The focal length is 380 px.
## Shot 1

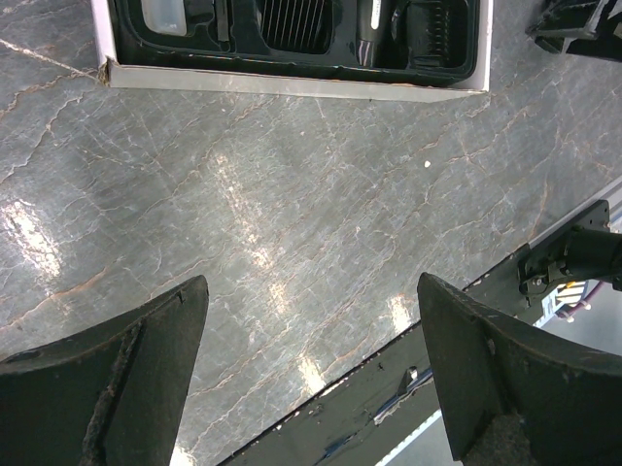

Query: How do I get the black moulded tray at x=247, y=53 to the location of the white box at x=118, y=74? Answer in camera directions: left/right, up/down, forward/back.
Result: 6.9 cm to the left, 1.5 cm down and 0.6 cm back
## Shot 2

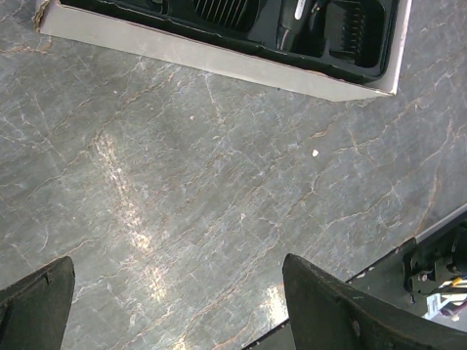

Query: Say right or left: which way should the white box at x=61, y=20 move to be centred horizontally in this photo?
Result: right
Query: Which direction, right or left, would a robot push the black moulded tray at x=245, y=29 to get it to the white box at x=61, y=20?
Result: left
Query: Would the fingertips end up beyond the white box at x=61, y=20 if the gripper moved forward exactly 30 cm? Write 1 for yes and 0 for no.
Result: 1
